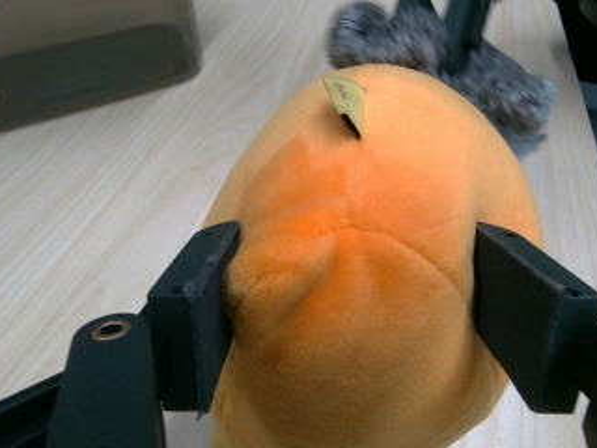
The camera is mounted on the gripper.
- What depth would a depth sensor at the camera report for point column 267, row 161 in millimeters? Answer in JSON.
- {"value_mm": 93}
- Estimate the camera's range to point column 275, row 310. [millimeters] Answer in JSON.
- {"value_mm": 77}
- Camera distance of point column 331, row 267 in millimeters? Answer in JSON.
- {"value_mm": 76}
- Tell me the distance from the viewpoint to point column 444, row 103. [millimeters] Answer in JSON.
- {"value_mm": 93}
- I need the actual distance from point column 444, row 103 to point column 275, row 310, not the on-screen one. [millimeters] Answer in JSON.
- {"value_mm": 61}
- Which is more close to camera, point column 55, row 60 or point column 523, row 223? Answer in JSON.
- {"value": "point column 523, row 223"}
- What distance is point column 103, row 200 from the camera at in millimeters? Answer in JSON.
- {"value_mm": 249}
